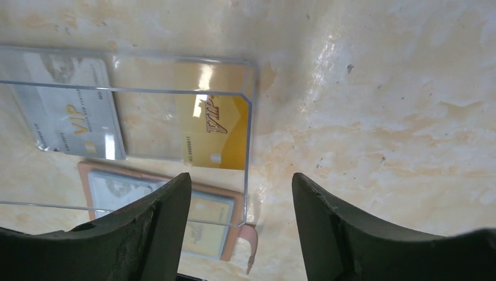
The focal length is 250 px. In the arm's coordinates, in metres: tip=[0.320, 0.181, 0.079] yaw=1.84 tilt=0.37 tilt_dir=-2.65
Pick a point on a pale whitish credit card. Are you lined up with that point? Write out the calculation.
Pale whitish credit card: pixel (71, 114)
Spot straight below the gripper: (249, 132)
Offset right in the image ≈ -0.147 m
Offset up in the image ≈ 0.009 m
Image right, in the arm's axes = (cos(yaw), sin(yaw)) = (cos(1.84), sin(1.84)) = (-0.266, 0.964)
Image up, in the arm's axes = (-sin(yaw), cos(yaw)) = (-0.964, -0.266)
Move = offset right × image right + offset up × image up = -0.147 × (-0.266, 0.964) + 0.009 × (-0.964, -0.266) = (0.030, -0.144) m
Target = tip + move = (0.320, 0.181) + (0.030, -0.144) = (0.350, 0.037) m
Length of the move = √(0.030² + (-0.144)²) = 0.147 m
Lined up (within 0.02 m)? 0.147 ≥ 0.02, so no
